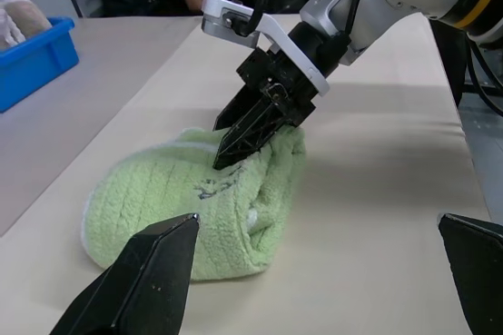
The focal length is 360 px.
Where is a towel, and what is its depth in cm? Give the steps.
Location: (168, 180)
Edges: (86, 206), (291, 202)
Size in pixels = sqrt((291 - 86)**2 + (206 - 202)**2) = 205 px
Real size ~ 14.7 cm
Distance from the camera = focal length * real size / size in pixels = 360 * 14.7 / 205 = 25.8 cm
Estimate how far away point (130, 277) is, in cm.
6.6
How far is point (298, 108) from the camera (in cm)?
27.8
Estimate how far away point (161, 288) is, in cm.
7.4
